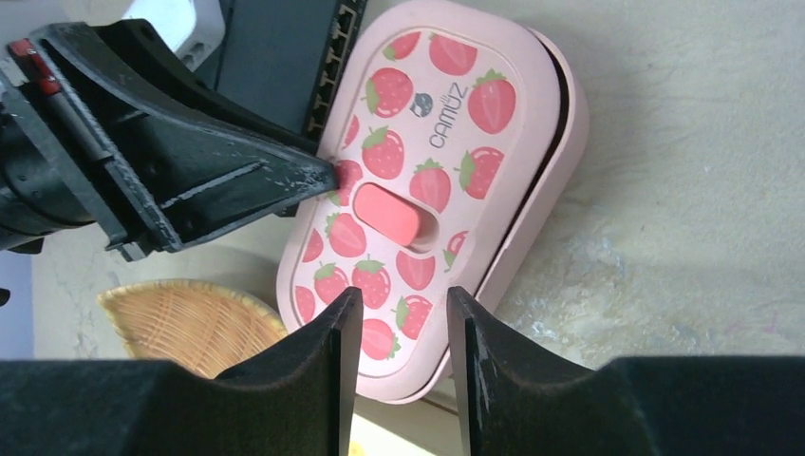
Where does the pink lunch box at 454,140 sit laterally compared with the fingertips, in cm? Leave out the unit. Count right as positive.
2.1
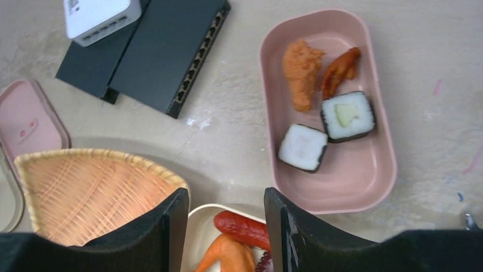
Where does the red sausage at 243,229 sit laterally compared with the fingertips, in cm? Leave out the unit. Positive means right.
1.5
